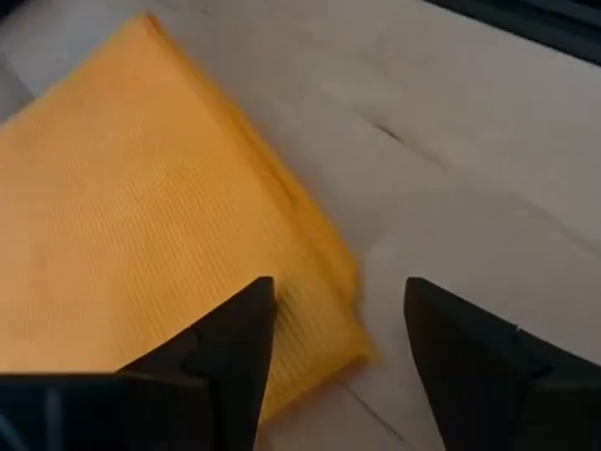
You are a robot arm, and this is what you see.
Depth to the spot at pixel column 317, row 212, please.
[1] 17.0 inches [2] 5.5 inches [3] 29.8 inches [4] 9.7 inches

[2]

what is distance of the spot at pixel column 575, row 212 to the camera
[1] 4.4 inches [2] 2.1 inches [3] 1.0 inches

[1]

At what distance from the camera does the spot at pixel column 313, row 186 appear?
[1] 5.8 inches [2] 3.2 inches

[1]

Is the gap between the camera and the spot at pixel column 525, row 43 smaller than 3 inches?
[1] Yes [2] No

[2]

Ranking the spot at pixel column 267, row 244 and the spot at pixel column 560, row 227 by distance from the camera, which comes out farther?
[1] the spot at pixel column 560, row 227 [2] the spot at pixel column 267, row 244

[2]

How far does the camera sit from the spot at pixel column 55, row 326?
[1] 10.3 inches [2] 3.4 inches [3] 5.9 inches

[3]

